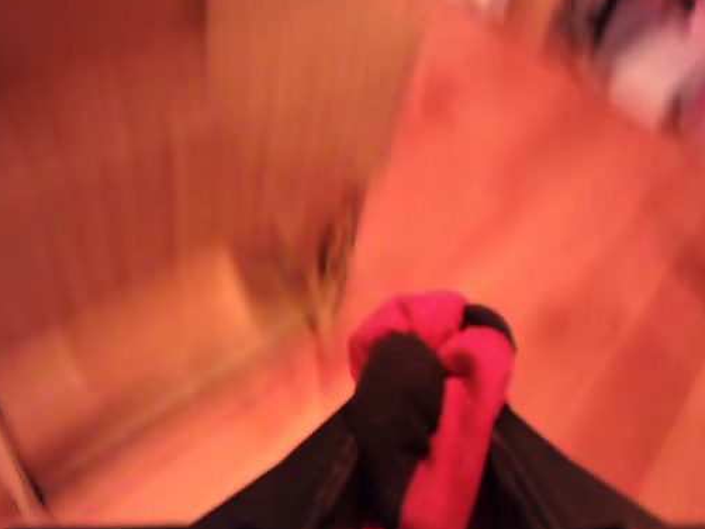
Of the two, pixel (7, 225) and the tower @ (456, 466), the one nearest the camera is the tower @ (456, 466).
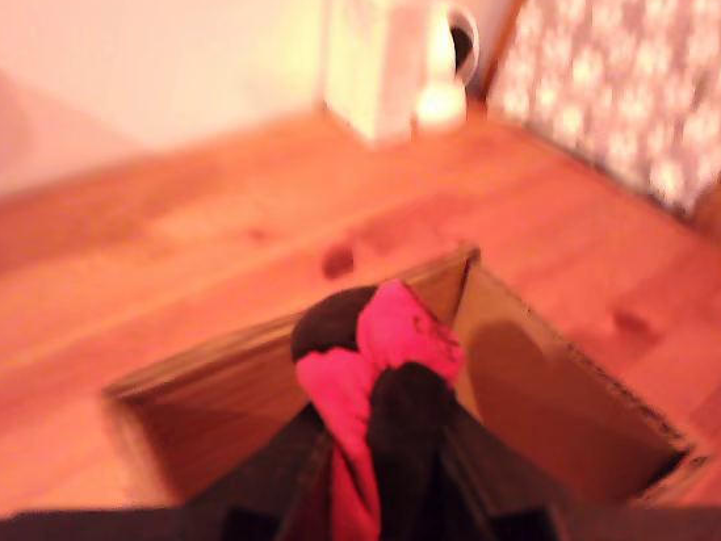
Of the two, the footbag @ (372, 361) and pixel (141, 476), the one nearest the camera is the footbag @ (372, 361).
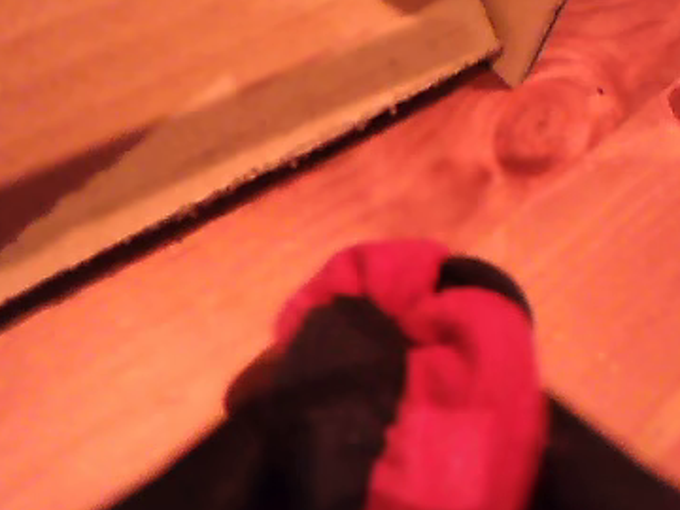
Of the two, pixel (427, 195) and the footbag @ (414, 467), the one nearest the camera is the footbag @ (414, 467).
